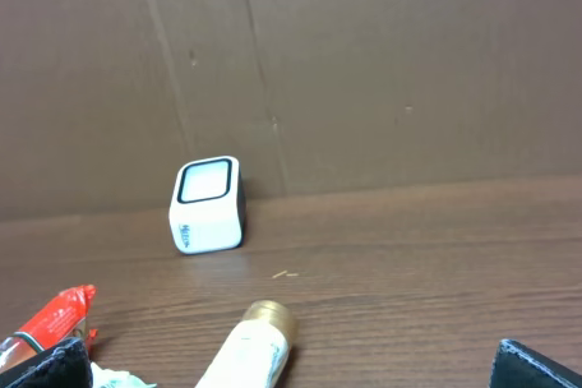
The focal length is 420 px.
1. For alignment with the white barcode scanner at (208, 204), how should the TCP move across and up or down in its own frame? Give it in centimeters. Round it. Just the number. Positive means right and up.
[-10, -14]
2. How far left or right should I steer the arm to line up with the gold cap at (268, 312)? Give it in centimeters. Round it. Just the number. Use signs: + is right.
-2
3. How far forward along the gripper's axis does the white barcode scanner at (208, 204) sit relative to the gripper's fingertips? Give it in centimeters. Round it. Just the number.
41
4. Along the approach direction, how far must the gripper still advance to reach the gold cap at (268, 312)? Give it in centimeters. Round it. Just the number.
20
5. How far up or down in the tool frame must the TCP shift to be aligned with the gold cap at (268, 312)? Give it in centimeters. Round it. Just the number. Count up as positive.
-15
